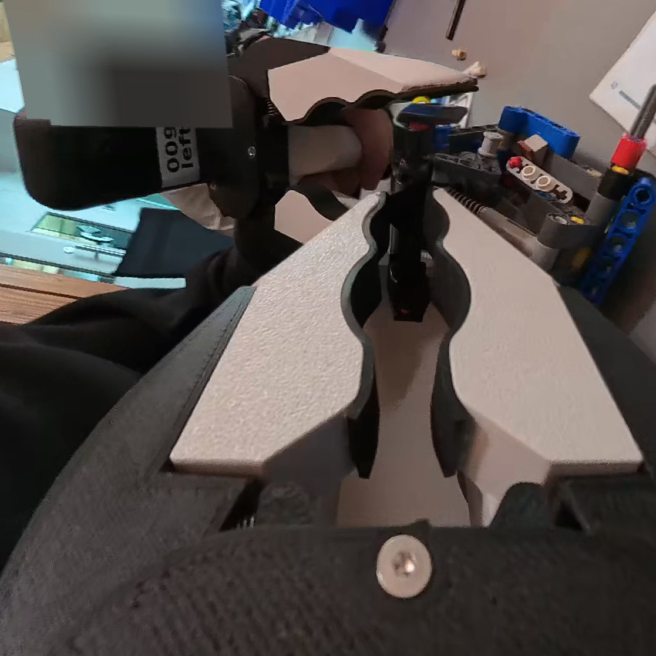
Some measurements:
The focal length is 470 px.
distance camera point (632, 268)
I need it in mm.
about 141 mm
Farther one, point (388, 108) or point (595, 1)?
point (388, 108)
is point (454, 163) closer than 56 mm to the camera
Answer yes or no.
no
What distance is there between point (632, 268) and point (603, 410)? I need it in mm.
about 99 mm
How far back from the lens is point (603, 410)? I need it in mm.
about 68 mm
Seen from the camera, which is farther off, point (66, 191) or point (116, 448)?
point (66, 191)
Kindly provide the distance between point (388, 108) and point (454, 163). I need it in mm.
about 148 mm
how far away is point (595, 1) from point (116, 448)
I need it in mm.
about 231 mm
